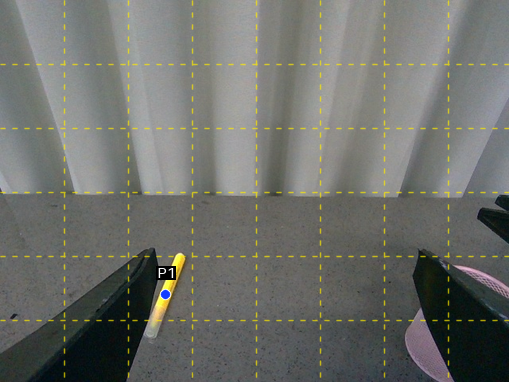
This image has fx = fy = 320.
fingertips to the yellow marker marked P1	349 mm.
